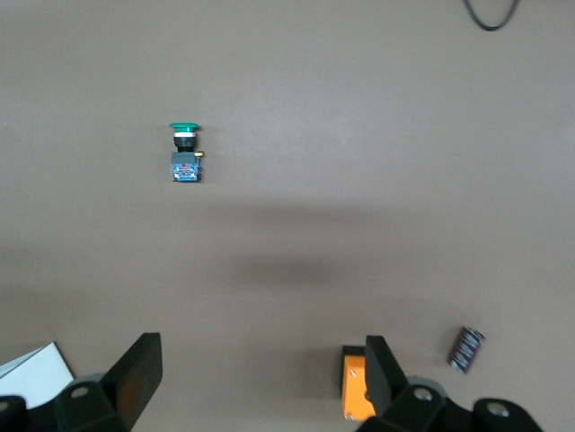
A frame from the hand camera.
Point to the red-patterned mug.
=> I don't see a red-patterned mug.
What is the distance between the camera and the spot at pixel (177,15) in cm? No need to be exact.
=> 46 centimeters.
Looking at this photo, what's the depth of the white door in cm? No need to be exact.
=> No white door in view, so I can't say.
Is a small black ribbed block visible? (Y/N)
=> Y.
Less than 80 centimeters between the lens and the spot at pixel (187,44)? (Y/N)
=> Y.
